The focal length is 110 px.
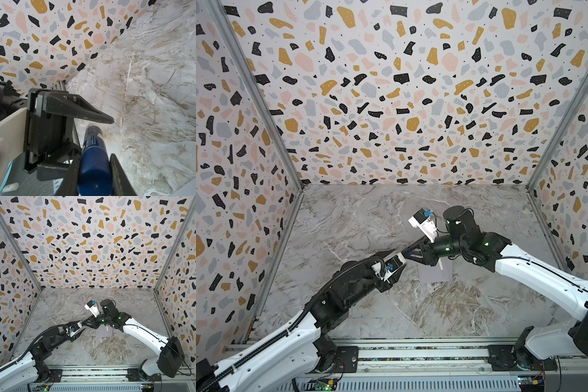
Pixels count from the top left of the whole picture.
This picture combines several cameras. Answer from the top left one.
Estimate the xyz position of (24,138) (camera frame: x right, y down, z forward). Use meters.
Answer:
(-0.091, 0.047, 0.134)

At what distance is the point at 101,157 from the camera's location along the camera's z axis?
85 millimetres

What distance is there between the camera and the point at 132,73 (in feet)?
1.385

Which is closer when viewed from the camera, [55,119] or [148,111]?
[55,119]

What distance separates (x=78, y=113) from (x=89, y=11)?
0.552 meters

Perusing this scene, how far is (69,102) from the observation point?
13.2 centimetres

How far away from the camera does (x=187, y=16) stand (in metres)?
0.405

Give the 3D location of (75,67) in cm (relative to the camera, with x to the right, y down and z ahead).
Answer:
(-13.8, -17.0, 65.9)

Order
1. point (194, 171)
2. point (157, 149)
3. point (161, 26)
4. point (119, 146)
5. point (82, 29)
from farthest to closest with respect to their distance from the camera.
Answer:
point (82, 29), point (161, 26), point (119, 146), point (157, 149), point (194, 171)

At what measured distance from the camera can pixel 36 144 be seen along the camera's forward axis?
0.130 meters

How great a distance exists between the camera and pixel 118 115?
37.6 centimetres

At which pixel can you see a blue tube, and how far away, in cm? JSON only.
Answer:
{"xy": [93, 138], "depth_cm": 11.4}

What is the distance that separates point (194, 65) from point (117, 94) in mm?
238

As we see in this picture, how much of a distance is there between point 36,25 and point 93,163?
585mm

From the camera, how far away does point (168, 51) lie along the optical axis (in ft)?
1.256

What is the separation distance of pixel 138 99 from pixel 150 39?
0.830ft

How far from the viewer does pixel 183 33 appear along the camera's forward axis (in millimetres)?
384

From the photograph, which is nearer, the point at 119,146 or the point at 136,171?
the point at 136,171
